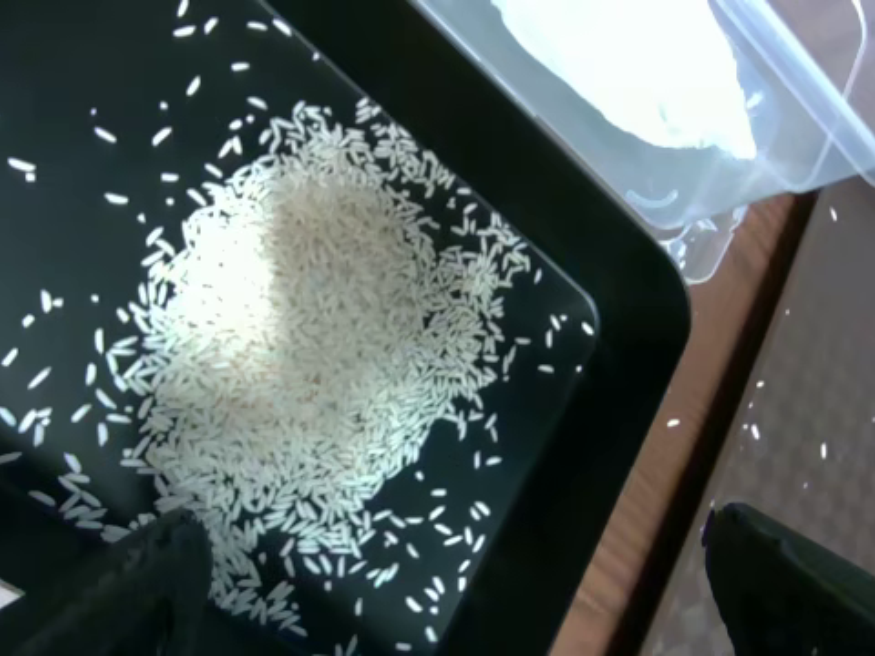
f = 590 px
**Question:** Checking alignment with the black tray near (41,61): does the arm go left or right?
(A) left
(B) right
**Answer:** A

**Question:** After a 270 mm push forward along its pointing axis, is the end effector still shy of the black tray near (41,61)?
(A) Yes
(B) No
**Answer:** B

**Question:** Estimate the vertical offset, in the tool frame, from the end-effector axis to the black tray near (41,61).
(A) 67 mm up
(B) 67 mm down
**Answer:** A

